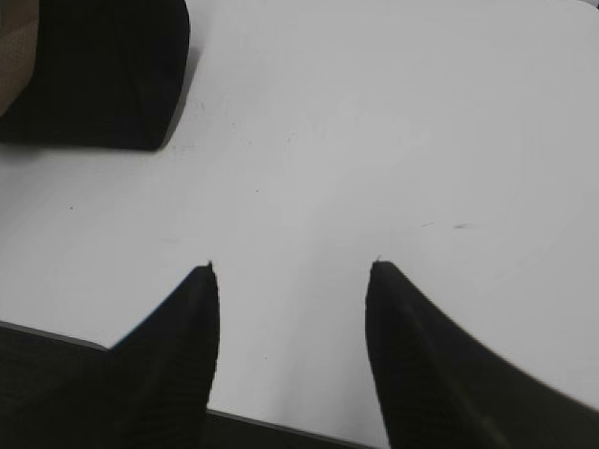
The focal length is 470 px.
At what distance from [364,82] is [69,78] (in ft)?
0.928

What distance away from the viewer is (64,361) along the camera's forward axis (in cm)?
32.9

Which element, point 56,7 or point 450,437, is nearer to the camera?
point 450,437

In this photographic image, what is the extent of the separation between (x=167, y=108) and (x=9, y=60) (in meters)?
0.127

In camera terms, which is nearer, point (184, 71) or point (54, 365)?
point (54, 365)

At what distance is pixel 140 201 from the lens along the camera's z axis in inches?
15.83

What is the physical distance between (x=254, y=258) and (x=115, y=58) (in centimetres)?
18.8

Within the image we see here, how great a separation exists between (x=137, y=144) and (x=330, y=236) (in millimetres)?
194

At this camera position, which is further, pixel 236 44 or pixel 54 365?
pixel 236 44

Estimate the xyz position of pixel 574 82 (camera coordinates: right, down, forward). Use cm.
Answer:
(29.7, -15.3, 50.4)

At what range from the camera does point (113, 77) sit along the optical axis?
369mm

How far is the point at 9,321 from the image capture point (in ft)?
1.119

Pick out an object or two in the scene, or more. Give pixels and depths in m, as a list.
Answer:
- bag [97,69]: 0.364 m

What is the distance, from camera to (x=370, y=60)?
0.514m

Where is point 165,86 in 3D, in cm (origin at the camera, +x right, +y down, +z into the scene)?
(-12.1, -12.5, 42.0)

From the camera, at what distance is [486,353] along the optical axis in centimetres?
8.1

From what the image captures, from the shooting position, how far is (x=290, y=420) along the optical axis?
31.1 cm

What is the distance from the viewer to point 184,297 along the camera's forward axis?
9.9 cm
